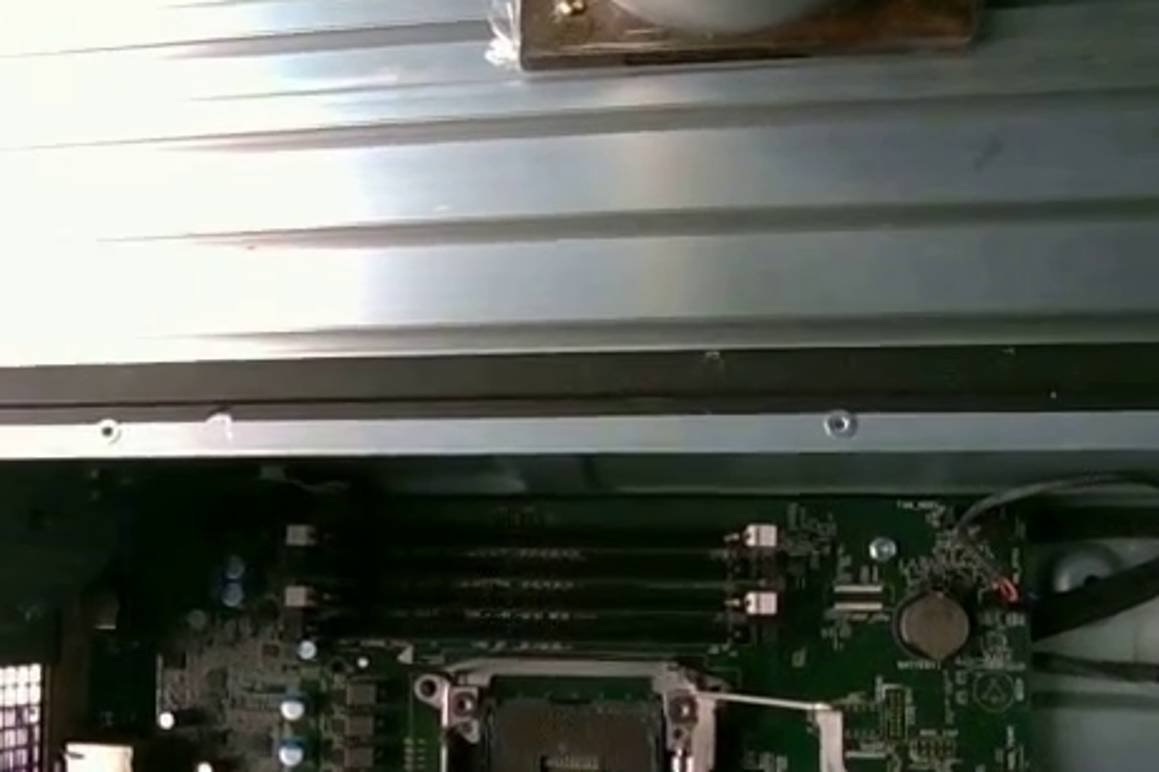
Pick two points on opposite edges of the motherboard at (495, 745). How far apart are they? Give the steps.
Actual span ≈ 27.9 cm
Edge pixels: (169, 768), (1029, 710)
Span in the image = sqrt((1029 - 169)^2 + (768 - 710)^2) = 862 px
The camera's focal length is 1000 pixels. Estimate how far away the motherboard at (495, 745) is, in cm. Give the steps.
Distance from the camera = focal length * actual span / span in the image = 1000 * 27.9 / 862 = 32.4 cm
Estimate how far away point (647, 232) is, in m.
0.350
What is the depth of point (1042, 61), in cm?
33.8
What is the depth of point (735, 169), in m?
0.348
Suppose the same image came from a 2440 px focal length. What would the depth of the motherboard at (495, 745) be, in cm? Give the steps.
Distance from the camera = focal length * actual span / span in the image = 2440 * 27.9 / 862 = 79.0 cm
